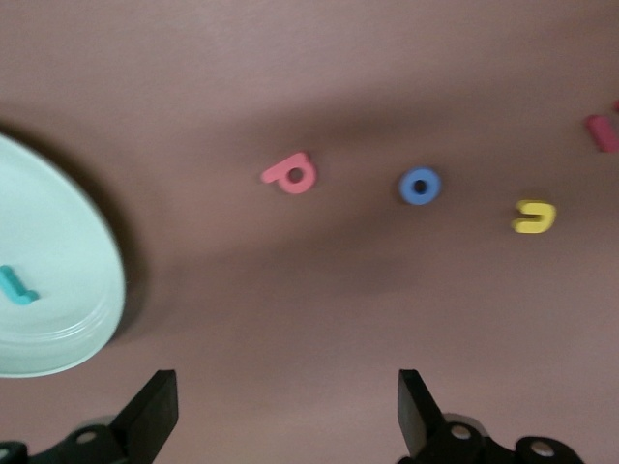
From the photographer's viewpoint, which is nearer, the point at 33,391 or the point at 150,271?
the point at 150,271

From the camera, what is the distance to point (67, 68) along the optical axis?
0.22 metres

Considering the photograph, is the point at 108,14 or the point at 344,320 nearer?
the point at 108,14

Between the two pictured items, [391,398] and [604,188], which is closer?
[604,188]

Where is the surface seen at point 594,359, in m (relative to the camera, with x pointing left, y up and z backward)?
(-0.249, -0.109, -0.329)

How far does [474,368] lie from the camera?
1.080ft

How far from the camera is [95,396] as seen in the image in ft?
1.09

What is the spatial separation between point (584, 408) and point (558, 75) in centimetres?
30.9

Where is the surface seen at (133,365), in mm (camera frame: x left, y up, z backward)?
(153, -111, -319)

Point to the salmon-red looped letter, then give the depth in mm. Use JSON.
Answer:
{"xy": [291, 174], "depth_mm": 253}

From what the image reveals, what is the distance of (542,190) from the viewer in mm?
262

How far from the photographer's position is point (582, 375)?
1.104 ft

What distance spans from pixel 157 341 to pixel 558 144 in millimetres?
334

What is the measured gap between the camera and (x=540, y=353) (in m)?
0.32

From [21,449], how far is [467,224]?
265 millimetres

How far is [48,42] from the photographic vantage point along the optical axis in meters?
0.22

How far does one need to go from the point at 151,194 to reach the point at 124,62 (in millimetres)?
83

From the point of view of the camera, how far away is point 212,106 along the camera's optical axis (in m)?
0.23
